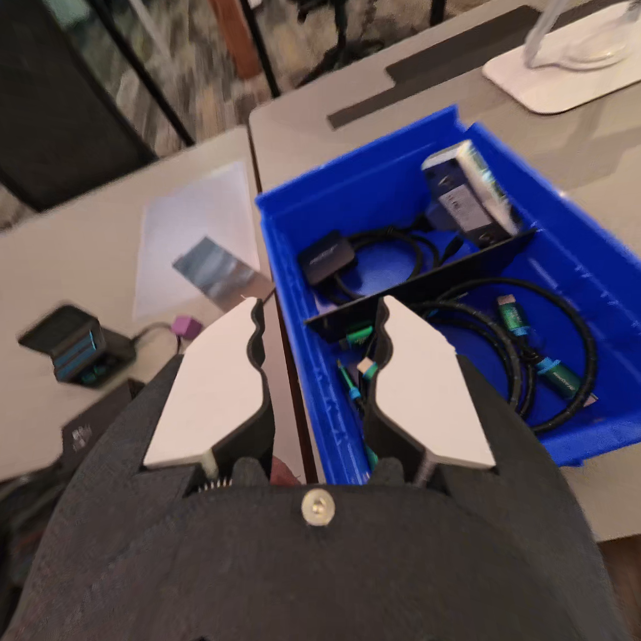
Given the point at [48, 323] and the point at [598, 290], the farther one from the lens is the point at [48, 323].
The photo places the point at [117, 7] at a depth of 418.9 centimeters.
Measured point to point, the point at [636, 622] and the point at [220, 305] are 48.1 centimeters apart.
